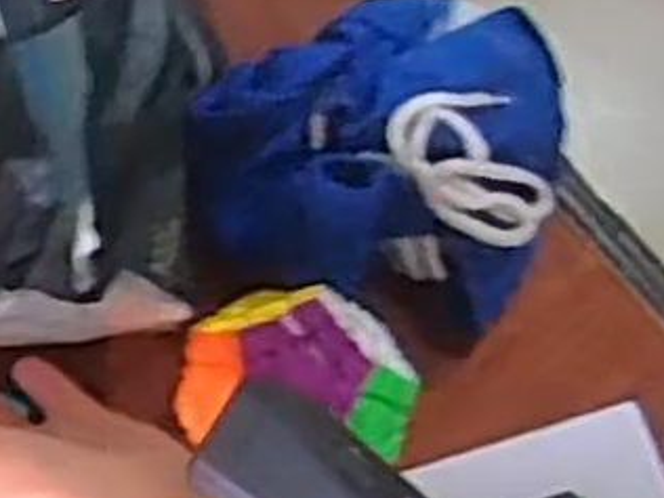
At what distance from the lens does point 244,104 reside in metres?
0.55

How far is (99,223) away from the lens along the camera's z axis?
0.48 metres

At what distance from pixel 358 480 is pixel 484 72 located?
251 mm

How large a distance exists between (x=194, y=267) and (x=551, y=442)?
0.16m

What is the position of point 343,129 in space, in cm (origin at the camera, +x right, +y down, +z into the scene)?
(0.4, -4.5, 55.0)

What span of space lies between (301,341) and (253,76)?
4.35 inches

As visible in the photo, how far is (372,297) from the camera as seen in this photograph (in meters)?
0.59

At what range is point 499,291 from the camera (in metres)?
0.57

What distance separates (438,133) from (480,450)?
12.7cm

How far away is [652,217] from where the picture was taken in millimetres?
1937

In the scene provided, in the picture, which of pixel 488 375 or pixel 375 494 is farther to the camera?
pixel 488 375

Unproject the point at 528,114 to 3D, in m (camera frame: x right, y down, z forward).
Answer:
(0.075, -0.052, 0.569)

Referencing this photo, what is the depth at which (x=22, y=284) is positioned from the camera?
0.49 metres

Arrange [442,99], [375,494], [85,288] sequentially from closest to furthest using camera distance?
[375,494] → [85,288] → [442,99]

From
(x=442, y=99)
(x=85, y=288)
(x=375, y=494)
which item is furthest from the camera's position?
(x=442, y=99)

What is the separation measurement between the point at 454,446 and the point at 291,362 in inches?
3.66

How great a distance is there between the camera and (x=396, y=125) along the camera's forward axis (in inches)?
21.38

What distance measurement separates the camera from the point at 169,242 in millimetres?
526

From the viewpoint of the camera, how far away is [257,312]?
528 mm

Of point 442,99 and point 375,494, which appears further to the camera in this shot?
point 442,99

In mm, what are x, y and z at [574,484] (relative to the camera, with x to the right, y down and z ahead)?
(93, 91, 571)

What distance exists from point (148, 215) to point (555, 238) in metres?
0.18
